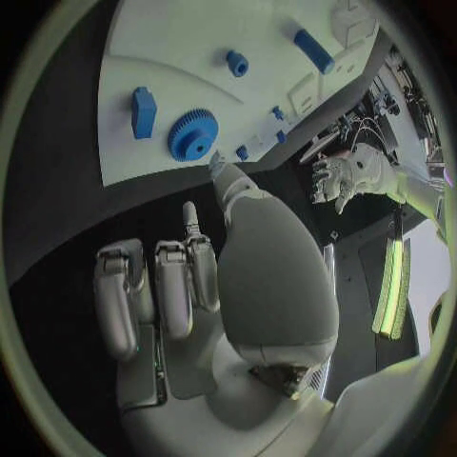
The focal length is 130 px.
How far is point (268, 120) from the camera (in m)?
0.194
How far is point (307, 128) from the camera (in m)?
0.336
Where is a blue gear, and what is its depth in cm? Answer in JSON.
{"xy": [194, 133], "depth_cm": 11.5}
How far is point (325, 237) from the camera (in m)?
2.294
